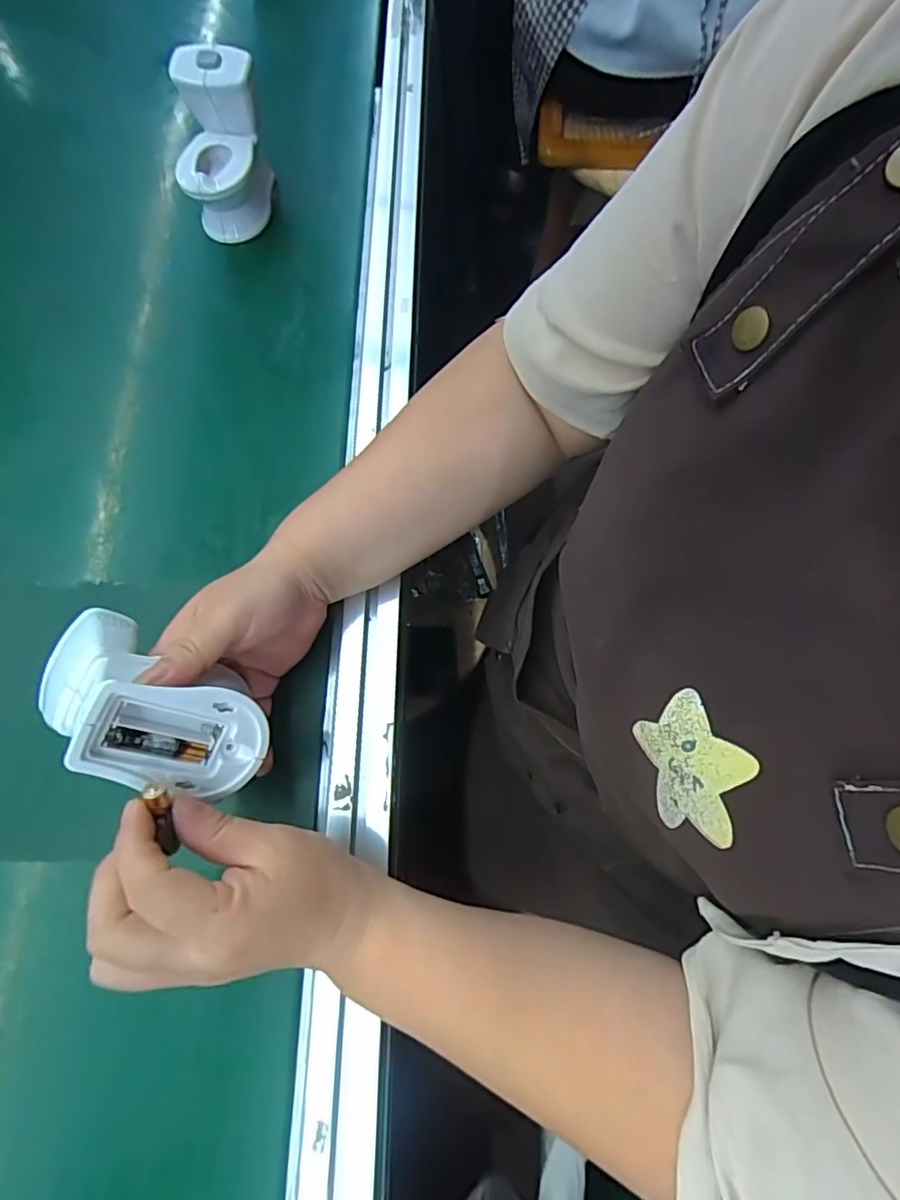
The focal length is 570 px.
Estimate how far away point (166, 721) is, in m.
0.28
